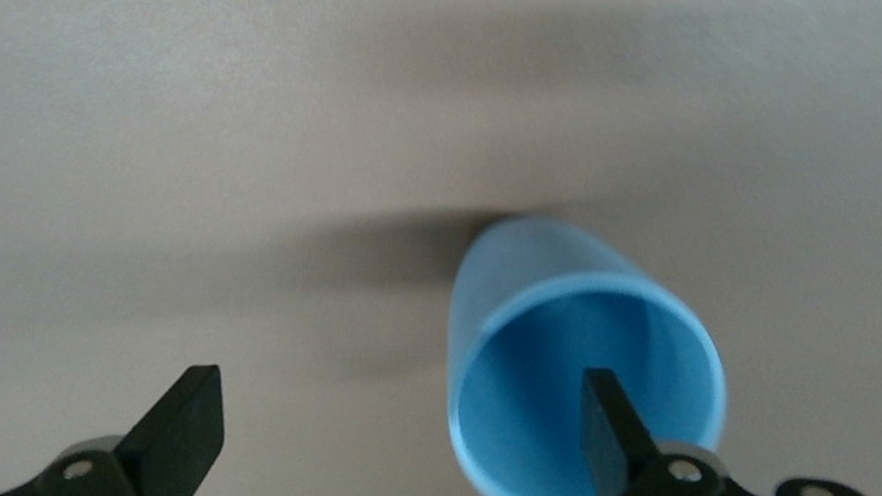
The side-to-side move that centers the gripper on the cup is 5.8 cm to the right.
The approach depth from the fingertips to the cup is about 10.2 cm.
